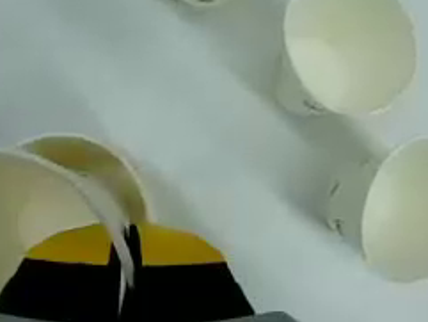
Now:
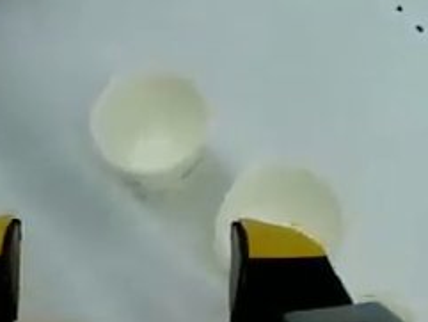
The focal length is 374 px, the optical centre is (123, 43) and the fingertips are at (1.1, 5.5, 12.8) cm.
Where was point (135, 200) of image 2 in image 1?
[176, 12]
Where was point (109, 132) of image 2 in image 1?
out of view
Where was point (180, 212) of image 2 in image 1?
[227, 27]
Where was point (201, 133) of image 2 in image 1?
out of view
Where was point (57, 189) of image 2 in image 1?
out of view
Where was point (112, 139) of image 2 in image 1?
out of view
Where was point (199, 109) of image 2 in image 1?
out of view
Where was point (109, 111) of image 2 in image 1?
out of view
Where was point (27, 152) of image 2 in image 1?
out of view
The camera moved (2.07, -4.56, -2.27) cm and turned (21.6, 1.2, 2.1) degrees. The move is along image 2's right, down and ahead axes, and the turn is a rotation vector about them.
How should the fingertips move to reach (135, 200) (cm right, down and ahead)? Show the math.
Same point in image 1: (176, 12)
Lens distortion: too large to triangulate
Depth ~ 26.6 cm
Right of the camera ~ 1.0 cm
Down from the camera ~ 11.9 cm
Offset = (right, down, depth) - fingertips = (1.0, 11.9, 26.6) - (1.1, 5.5, 12.8) = (-0.1, 6.4, 13.8) cm
Is that point where the fingertips would close? no
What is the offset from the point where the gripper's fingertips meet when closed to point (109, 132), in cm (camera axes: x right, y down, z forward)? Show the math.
Same point in image 1: out of view, so can't triangulate
Depth ~ 22.2 cm
Right of the camera = (x - centre x) * depth / focal length = (109 - 123) * 22.2 / 374 = -0.8 cm
Down from the camera = (y - centre y) * depth / focal length = (132 - 43) * 22.2 / 374 = 5.3 cm
Offset = (right, down, depth) - fingertips = (-0.8, 5.3, 22.2) - (1.1, 5.5, 12.8) = (-1.9, -0.2, 9.4) cm
Is that point where the fingertips would close? no
